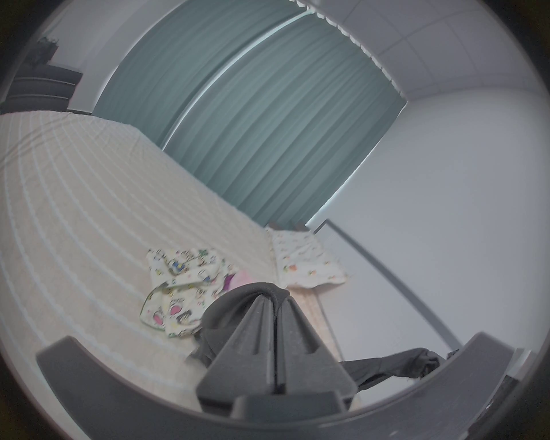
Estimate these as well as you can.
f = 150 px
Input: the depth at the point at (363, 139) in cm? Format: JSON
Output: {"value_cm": 144.9}
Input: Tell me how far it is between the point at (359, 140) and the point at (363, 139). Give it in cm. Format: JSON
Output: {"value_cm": 6.3}
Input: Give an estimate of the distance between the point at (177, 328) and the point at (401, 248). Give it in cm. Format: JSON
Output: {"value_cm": 97.7}
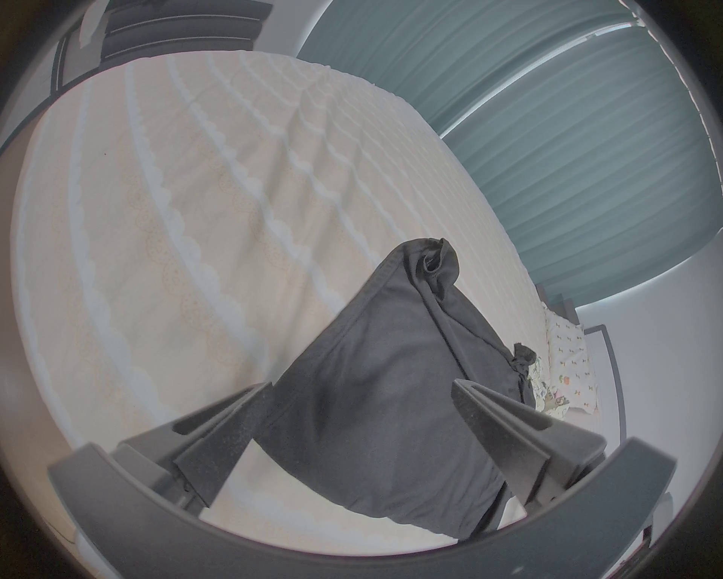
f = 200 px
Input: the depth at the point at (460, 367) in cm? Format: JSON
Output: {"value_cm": 24.6}
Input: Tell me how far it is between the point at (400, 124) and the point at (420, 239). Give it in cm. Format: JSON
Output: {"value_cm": 56.2}
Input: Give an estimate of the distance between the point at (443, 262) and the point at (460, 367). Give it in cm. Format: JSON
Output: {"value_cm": 14.9}
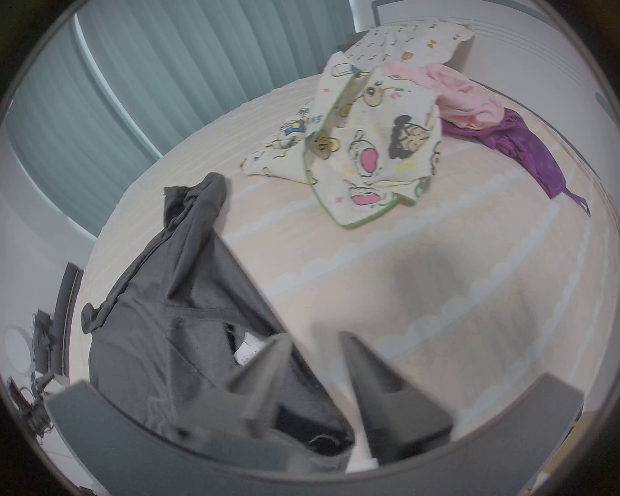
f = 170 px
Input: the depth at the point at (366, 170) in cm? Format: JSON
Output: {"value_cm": 16.1}
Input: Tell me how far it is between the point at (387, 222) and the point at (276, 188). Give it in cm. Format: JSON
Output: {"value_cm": 13.8}
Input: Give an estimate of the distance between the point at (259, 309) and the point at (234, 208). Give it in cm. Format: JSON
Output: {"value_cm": 14.2}
